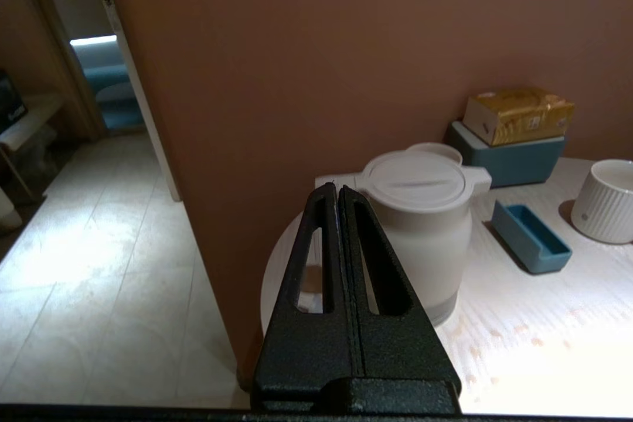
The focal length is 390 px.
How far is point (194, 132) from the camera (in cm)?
72.2
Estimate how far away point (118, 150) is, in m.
2.640
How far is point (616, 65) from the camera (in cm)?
71.2
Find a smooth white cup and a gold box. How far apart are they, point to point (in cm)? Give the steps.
Smooth white cup: at (626, 186), depth ≈ 59.8 cm
Gold box: at (520, 115), depth ≈ 63.3 cm
Difference in the image plane ≈ 19.2 cm
Depth difference = 63.3 - 59.8 = 3.5 cm
Distance = √(difference in the image plane² + depth difference²) = √(19.2² + 3.5²) = 19.5 cm
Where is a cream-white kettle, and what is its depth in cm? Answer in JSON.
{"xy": [418, 186], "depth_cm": 42.1}
